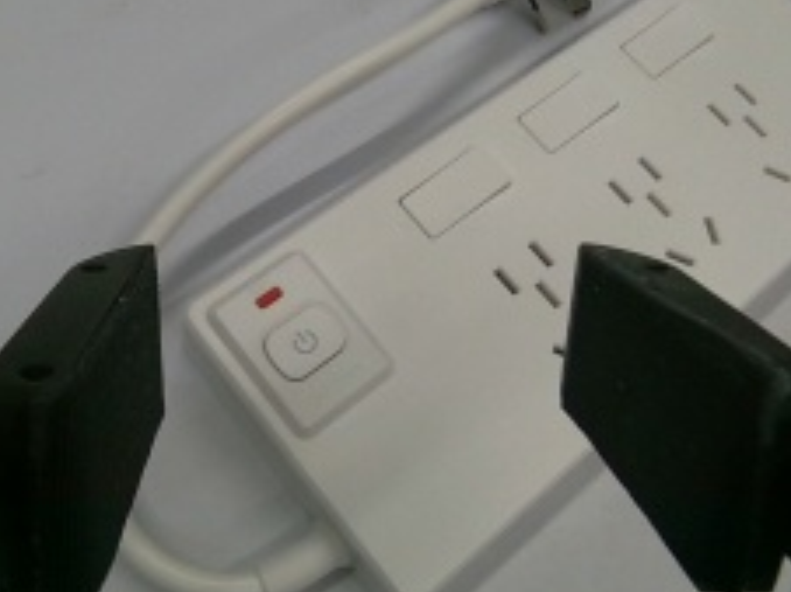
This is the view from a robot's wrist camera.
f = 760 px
In the camera's image, would moving the strip straight to the left head it toward the power button near <306, 345>?

yes

Which side of the image is free of the strip, right or left?

left

Measuring distance in pixels from the image's bottom edge, which of the strip or the power button near <306, 345> is closer?

the power button

